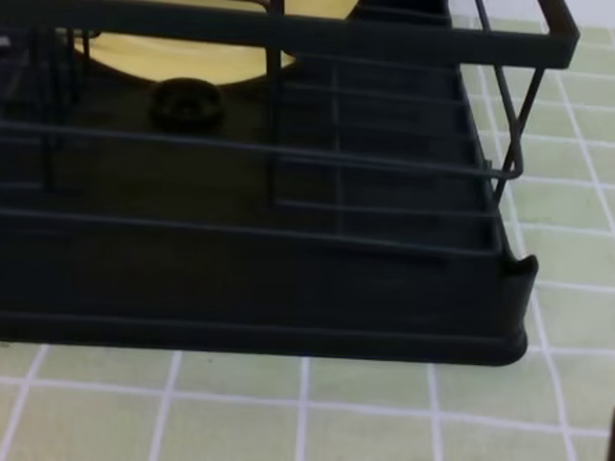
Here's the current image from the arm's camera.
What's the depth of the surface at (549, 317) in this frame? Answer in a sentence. It's 34.6 cm away.
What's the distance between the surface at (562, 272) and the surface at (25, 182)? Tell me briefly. Best guess: 23.2 cm.
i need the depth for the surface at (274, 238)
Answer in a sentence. That's 34.0 cm.
